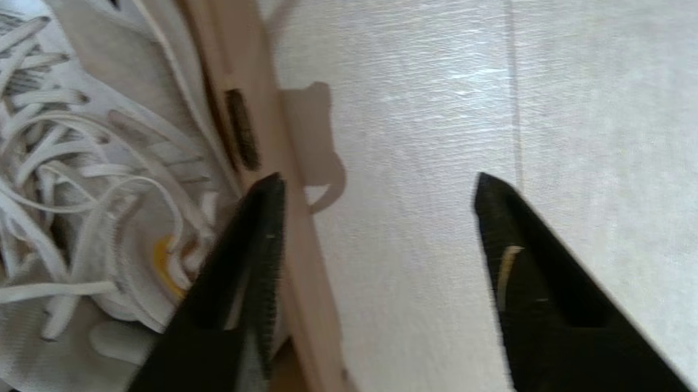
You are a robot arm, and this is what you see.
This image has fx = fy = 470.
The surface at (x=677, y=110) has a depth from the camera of 28 centimetres.
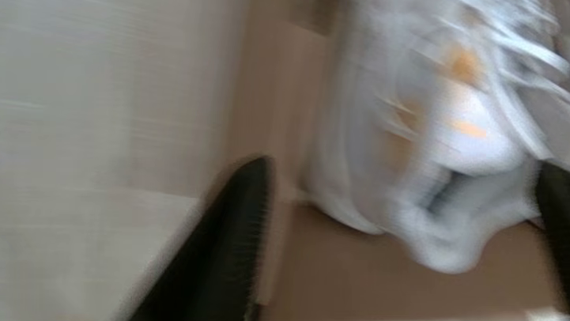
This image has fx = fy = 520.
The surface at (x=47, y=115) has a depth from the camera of 31 centimetres.
